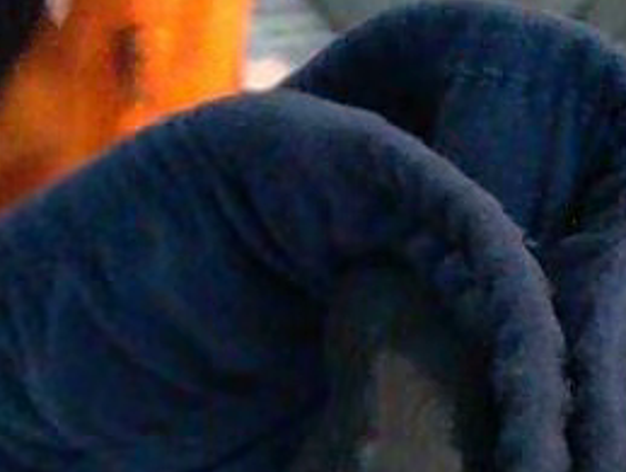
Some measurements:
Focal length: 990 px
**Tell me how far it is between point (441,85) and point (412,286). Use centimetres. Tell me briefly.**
Roughly 2.3 cm.

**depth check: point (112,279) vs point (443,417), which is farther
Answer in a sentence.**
Point (112,279) is more distant.

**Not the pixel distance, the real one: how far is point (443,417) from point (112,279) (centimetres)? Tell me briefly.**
About 4.9 cm apart.

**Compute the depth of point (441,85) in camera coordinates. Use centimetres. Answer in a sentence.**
It's 9.1 cm away.

